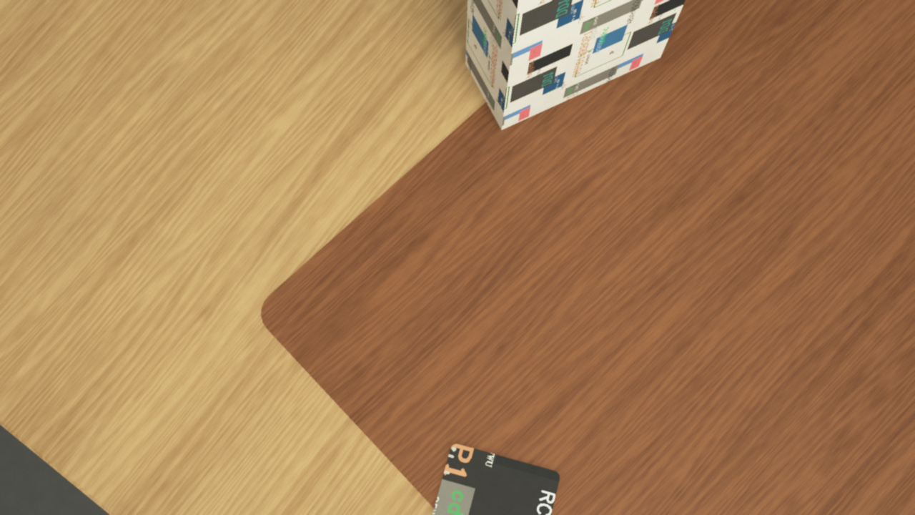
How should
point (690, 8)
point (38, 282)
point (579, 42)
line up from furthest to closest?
1. point (690, 8)
2. point (38, 282)
3. point (579, 42)

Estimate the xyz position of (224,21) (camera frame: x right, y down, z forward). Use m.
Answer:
(-0.127, -0.129, 0.529)

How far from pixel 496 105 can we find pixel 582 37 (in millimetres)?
65

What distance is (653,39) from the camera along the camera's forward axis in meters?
0.495

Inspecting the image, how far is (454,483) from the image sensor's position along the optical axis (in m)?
0.460

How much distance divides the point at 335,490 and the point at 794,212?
0.890ft

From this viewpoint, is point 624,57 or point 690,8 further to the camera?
point 690,8

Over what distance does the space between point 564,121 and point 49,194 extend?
271mm

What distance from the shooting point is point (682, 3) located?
0.470m

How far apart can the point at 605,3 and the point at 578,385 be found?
0.181 meters

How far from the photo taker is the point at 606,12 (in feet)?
1.437

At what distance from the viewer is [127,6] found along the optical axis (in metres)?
0.531

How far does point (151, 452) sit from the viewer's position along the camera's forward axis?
464mm

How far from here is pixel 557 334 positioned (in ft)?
1.578

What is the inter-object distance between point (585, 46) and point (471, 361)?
162mm

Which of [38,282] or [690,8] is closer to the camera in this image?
[38,282]

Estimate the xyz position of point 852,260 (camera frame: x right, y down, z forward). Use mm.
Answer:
(201, 1, 493)

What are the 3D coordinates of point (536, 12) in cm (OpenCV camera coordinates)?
(3.3, -10.3, 40.5)

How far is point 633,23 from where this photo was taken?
1.521 feet

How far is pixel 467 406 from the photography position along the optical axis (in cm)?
47.1

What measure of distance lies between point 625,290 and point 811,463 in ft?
0.398

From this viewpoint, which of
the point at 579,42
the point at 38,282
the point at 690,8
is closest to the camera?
the point at 579,42

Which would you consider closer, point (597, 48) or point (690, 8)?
point (597, 48)
